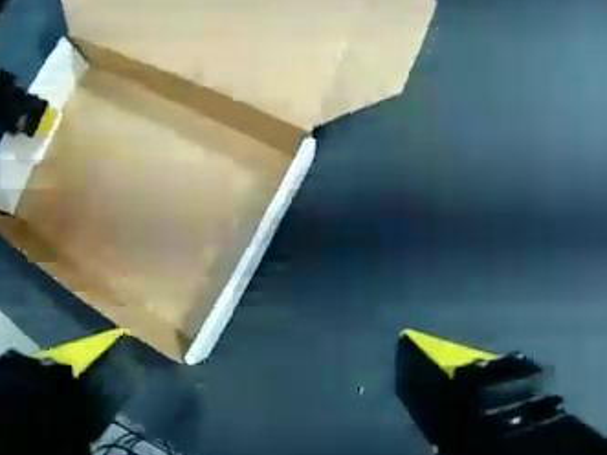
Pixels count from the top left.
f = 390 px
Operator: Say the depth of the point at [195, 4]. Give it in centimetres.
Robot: 20.1 centimetres
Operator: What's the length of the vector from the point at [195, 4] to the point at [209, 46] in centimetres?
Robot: 3.2 centimetres
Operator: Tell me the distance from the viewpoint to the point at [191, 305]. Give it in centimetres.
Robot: 23.3 centimetres
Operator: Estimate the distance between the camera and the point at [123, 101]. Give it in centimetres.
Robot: 24.8 centimetres
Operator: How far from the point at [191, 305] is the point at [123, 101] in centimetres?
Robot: 15.5 centimetres
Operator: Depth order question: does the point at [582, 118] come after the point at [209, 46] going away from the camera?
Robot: yes
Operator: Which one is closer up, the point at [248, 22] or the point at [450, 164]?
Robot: the point at [248, 22]
